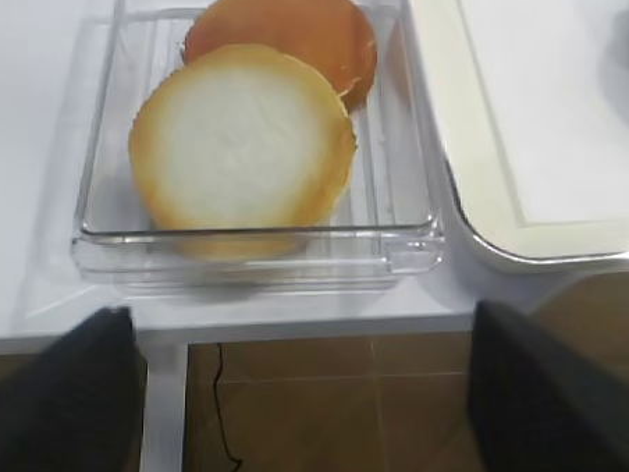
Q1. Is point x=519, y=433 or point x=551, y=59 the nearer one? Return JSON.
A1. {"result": "point x=519, y=433"}

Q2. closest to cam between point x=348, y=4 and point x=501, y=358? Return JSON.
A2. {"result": "point x=501, y=358"}

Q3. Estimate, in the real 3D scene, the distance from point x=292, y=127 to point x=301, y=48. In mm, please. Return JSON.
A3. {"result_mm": 71}

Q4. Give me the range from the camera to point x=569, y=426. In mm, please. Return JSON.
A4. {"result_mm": 85}

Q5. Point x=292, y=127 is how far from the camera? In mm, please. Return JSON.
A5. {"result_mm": 276}

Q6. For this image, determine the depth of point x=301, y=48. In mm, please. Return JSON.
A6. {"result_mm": 330}

